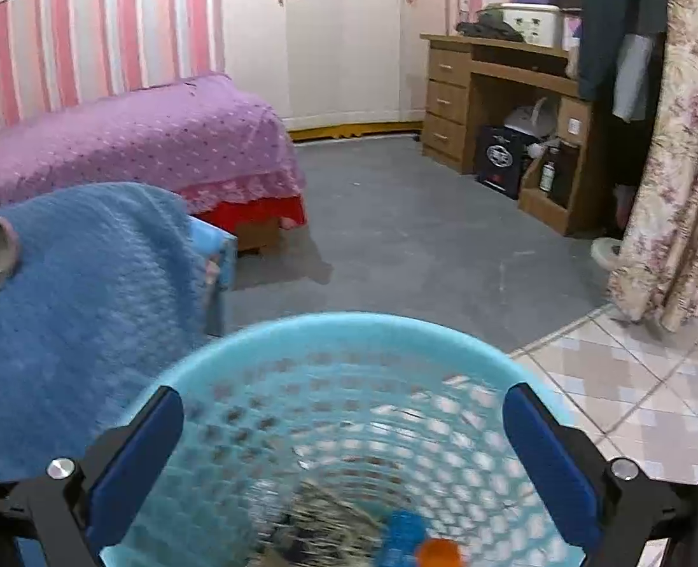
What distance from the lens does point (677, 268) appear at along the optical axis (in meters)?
0.815

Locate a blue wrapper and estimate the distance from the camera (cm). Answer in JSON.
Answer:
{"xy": [403, 536], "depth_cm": 27.2}

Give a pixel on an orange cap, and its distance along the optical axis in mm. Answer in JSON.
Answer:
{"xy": [438, 560], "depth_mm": 251}

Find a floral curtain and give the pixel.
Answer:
(684, 160)

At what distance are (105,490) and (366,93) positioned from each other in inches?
107.06

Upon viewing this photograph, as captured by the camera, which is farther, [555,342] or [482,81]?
[482,81]

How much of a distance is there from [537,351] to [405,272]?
47.7 cm

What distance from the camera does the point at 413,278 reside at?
1.189 metres

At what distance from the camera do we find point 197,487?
0.222m

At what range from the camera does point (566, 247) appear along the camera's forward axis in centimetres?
135.0

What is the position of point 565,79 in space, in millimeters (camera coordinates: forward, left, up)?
(1168, -824, 758)

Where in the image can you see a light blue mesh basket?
[340, 356]

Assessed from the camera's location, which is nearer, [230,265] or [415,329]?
[415,329]

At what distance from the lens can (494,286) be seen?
1147 mm

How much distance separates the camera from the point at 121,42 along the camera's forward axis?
6.769 feet

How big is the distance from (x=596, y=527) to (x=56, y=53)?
10.787 ft

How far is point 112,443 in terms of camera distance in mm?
73

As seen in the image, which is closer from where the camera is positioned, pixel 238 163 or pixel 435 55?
pixel 238 163

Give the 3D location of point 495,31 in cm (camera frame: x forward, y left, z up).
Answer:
(156.4, -74.3, 124.8)

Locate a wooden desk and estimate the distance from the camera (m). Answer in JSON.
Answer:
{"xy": [499, 108], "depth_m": 1.787}

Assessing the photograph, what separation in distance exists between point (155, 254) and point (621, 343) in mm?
1137

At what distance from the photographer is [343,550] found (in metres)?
0.270
